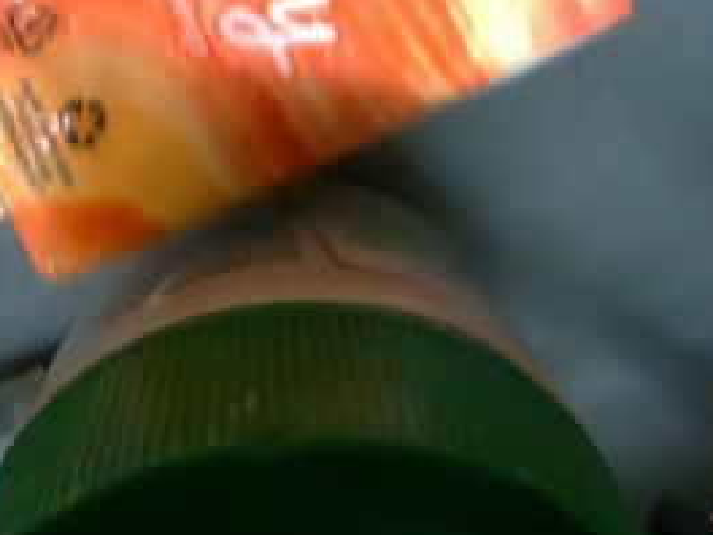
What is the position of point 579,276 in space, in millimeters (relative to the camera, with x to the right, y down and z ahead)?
(37, 1, 151)

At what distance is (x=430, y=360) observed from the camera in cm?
7.5

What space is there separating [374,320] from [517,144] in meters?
0.073

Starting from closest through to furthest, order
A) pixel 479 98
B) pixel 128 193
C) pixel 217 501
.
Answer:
pixel 217 501 < pixel 128 193 < pixel 479 98

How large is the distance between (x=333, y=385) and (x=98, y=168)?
0.033m

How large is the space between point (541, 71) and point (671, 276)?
1.65 inches

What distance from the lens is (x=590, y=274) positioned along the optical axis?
151 millimetres

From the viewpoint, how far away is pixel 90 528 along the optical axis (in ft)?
0.203

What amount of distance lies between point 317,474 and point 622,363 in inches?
4.13

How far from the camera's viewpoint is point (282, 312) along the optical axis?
8.0cm

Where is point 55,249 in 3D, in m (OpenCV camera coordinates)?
(-0.030, -0.002, 0.085)

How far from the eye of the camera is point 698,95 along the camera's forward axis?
144 mm

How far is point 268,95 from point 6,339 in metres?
0.079

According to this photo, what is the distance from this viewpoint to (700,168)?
14.7cm

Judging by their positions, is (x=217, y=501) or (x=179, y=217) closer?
(x=217, y=501)

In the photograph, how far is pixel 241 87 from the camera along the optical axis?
86mm

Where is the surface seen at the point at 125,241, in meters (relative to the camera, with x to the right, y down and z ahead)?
(-0.024, -0.003, 0.087)

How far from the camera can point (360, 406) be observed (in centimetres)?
6.6

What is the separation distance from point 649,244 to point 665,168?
1.3cm

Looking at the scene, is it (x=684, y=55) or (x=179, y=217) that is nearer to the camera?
(x=179, y=217)

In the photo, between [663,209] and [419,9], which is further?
[663,209]

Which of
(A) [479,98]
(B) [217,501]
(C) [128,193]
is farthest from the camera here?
(A) [479,98]

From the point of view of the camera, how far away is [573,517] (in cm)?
6.5
